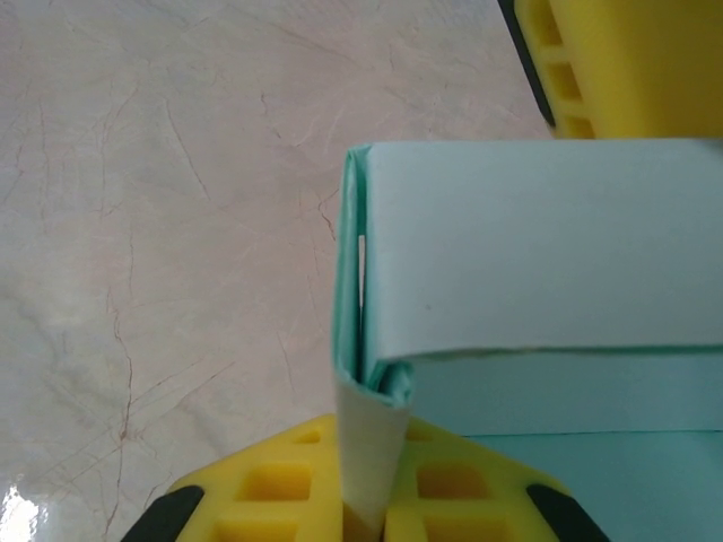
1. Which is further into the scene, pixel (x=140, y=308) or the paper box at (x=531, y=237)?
Pixel (x=140, y=308) is the farther one.
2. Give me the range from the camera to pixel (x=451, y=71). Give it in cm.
The depth is 31.4 centimetres.
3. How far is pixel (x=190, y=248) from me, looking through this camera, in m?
Approximately 0.179 metres.
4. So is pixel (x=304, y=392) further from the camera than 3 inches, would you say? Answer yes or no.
yes
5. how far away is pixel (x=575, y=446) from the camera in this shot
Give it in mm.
The depth is 135 millimetres.
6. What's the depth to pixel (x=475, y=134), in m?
Looks like 0.262 metres.
